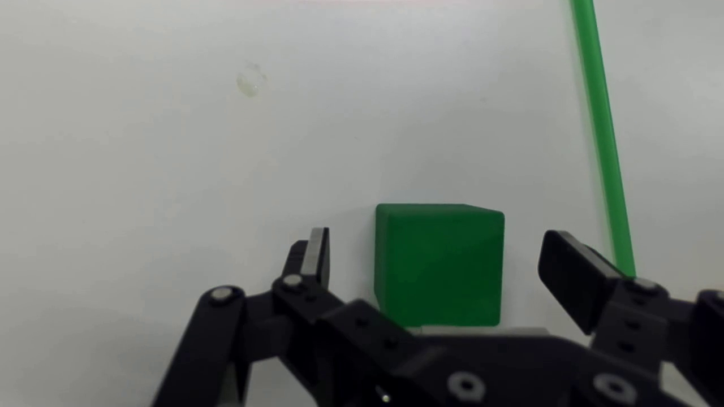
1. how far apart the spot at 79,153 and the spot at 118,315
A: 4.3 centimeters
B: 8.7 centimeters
B
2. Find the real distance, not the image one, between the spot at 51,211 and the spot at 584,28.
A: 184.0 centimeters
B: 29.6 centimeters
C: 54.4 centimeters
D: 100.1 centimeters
B
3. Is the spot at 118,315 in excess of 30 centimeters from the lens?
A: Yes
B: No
B
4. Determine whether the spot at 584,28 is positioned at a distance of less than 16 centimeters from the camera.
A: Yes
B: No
B
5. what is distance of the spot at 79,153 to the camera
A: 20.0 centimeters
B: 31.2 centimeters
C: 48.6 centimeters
A
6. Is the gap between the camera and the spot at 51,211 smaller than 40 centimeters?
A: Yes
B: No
A
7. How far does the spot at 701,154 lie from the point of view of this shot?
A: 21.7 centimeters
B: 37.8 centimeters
A
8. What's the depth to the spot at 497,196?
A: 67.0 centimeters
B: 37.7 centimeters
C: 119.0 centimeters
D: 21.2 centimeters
D
